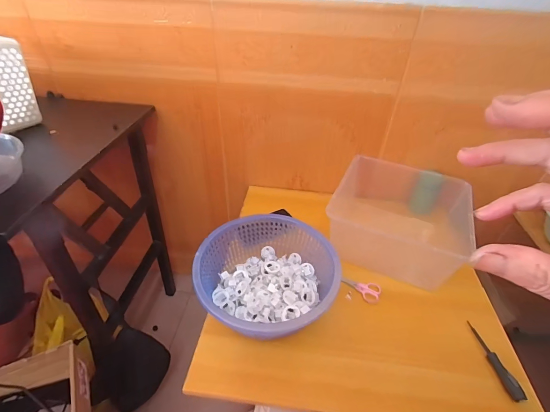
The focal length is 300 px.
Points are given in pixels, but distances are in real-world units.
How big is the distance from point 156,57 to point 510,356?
3.241 feet

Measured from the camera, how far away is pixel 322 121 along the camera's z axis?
0.80m

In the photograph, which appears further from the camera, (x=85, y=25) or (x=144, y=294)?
(x=144, y=294)

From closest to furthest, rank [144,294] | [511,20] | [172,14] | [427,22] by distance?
1. [511,20]
2. [427,22]
3. [172,14]
4. [144,294]

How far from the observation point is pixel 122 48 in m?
0.75

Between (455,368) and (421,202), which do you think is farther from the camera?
(421,202)

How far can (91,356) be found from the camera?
767 mm

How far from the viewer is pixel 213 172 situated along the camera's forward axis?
945 mm

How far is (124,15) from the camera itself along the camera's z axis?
0.71 m

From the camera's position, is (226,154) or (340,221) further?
(226,154)

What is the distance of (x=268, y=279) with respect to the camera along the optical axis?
2.017ft

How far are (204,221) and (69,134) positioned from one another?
0.47 m

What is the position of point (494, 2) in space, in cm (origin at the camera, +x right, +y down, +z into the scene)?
(41.8, -38.8, 57.4)

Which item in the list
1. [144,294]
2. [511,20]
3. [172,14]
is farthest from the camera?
[144,294]

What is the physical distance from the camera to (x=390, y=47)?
66.9 centimetres

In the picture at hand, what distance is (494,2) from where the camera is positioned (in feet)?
1.88

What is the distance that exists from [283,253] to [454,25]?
0.59 metres

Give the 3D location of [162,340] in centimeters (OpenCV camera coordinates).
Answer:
(-40.7, 48.7, 109.6)

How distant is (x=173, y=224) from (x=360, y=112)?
0.74 metres

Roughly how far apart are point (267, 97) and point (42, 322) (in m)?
0.90

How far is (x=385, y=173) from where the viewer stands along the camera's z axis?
845mm

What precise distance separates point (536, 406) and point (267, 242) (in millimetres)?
550

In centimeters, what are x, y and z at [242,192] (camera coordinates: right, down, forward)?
(-10.4, -4.3, 98.3)
